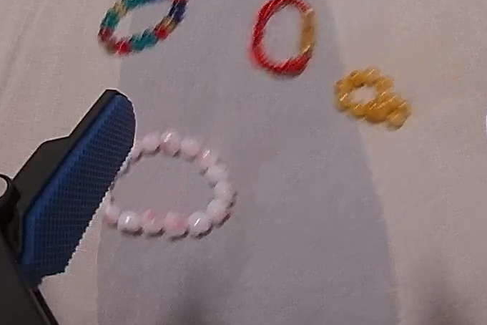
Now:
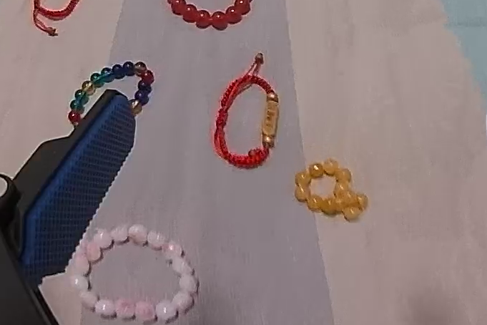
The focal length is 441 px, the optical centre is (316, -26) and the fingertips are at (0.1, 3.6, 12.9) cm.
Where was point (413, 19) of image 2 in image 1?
out of view
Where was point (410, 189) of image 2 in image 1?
[454, 98]
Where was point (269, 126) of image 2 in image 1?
[307, 38]
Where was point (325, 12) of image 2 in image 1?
out of view
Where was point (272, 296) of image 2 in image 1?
[317, 203]
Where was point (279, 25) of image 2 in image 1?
out of view
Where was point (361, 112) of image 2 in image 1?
[398, 28]
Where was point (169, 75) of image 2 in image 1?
out of view
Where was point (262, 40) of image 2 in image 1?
out of view
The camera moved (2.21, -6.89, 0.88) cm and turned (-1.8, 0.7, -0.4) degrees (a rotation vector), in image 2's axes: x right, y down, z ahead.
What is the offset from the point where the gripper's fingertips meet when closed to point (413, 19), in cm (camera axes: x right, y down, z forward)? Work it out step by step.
In image 1: out of view, so can't triangulate
Estimated depth ≈ 38.1 cm
Right of the camera ≈ 8.6 cm
Down from the camera ≈ 4.0 cm
From the fingertips = (right, down, depth) - fingertips = (8.6, 4.0, 38.1) - (0.1, 3.6, 12.9) = (8.5, 0.4, 25.2) cm
Between the fingers? no
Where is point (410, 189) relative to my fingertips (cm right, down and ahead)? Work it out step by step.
In image 1: (454, 98)
Lens distortion: too large to triangulate
Estimated depth ≈ 25.6 cm
Right of the camera ≈ 6.0 cm
Down from the camera ≈ 13.9 cm
From the fingertips = (right, down, depth) - fingertips = (6.0, 13.9, 25.6) - (0.1, 3.6, 12.9) = (5.9, 10.3, 12.7) cm
Between the fingers? no
